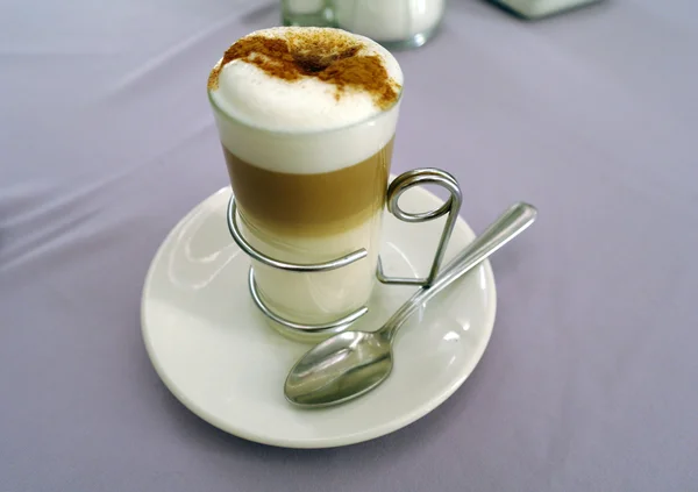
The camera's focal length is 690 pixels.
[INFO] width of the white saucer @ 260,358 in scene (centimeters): 15.5
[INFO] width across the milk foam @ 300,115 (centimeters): 6.6
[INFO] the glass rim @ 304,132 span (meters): 0.070
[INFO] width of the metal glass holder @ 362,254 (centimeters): 9.9
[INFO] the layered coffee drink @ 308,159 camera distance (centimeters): 25.6
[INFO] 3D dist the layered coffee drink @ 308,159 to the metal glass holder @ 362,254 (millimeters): 62
